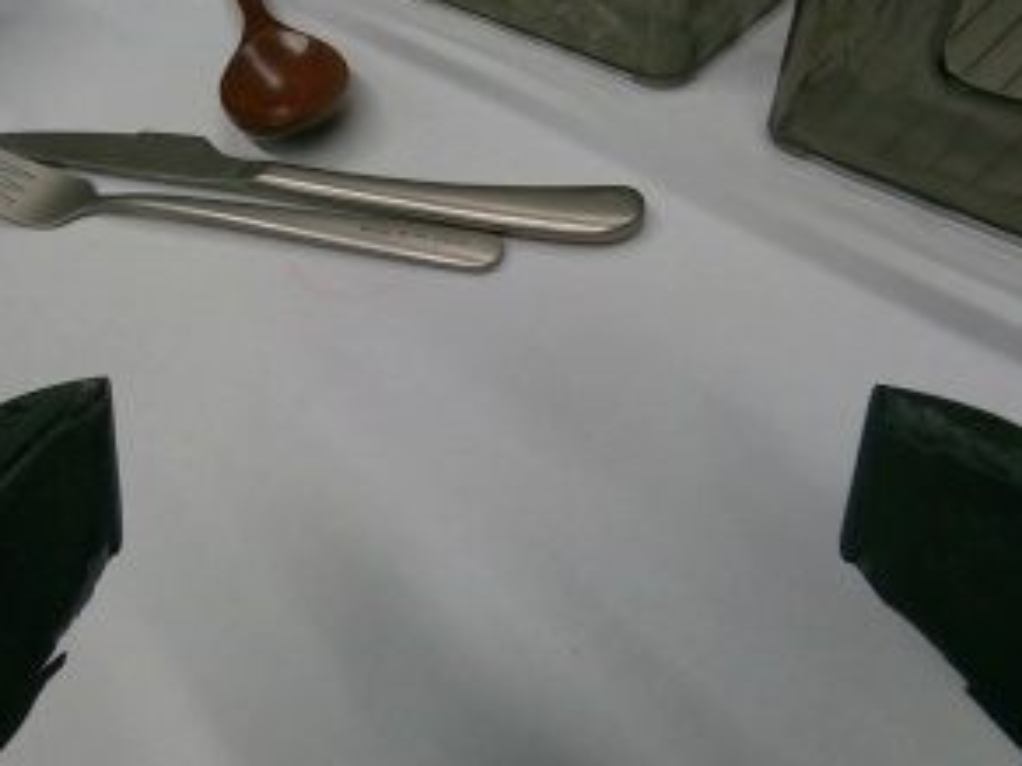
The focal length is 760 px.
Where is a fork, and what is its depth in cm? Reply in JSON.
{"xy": [33, 197], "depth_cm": 24.1}
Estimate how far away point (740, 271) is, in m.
0.180
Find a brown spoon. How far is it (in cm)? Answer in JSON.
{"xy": [285, 75], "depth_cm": 23.0}
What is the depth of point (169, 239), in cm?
22.3
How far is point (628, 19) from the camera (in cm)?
21.6
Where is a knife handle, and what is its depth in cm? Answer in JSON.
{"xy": [554, 215], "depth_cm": 19.5}
